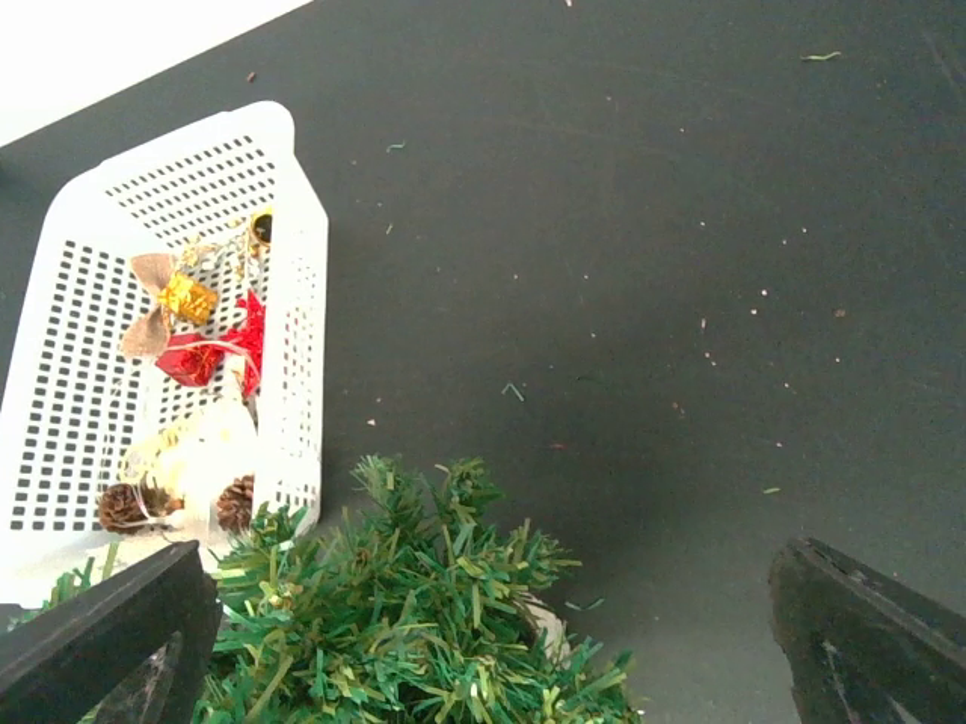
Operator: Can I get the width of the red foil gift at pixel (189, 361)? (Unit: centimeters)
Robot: 4.3
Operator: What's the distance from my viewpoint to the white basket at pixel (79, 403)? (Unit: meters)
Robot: 0.493
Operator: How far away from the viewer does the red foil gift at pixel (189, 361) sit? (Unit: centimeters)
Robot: 48.9
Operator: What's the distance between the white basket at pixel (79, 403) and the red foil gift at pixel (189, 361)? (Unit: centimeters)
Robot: 10.3
